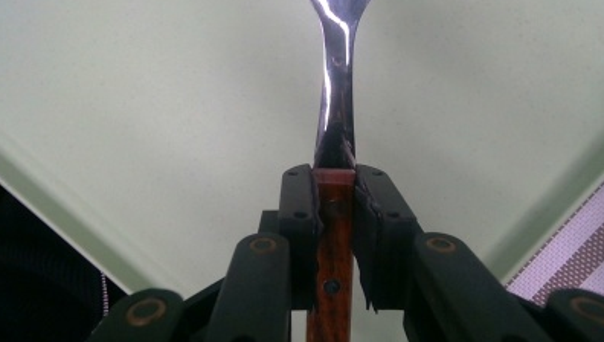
* **estimated depth of the point at <308, 38> (inches):** 6.5
* **the point at <92, 45> range from camera (inches):** 7.2
* **range the point at <192, 130> to the point at <55, 180> (inches):** 3.5
